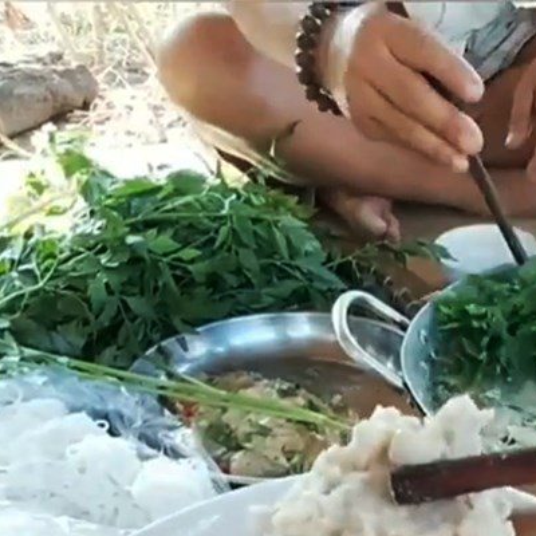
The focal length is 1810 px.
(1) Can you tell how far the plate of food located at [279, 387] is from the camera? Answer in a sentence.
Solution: The plate of food located at [279, 387] has a depth from the camera of 1.23 m.
